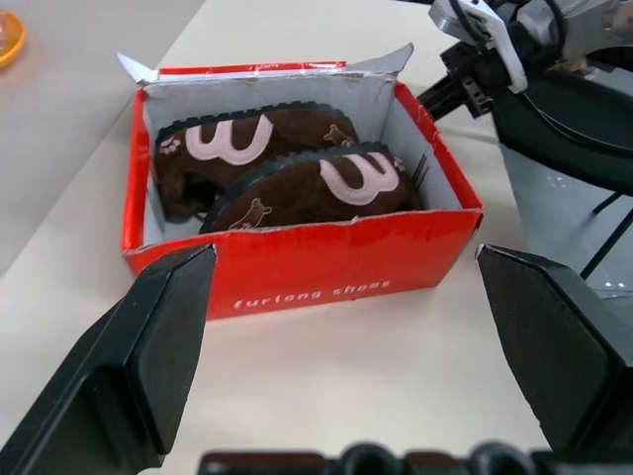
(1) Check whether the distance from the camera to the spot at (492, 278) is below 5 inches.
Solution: yes
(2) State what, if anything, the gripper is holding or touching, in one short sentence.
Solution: The gripper's jaws are open and not holding anything.
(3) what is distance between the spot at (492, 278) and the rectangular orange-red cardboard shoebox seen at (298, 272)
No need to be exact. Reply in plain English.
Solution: The segment joining the spot at (492, 278) and the rectangular orange-red cardboard shoebox seen at (298, 272) has a length of 5 inches.
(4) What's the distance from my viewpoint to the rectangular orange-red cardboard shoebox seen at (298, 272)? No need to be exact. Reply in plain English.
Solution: Looking through the camera, the rectangular orange-red cardboard shoebox seen at (298, 272) is about 9 inches away.
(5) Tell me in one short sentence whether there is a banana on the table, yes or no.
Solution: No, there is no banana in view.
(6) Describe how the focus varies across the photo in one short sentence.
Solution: The middle of the scene is fairly clear, while the gripper parts at the bottom edge are blurry.
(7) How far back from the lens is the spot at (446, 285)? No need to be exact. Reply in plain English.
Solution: The range from the camera to the spot at (446, 285) is 11 inches.
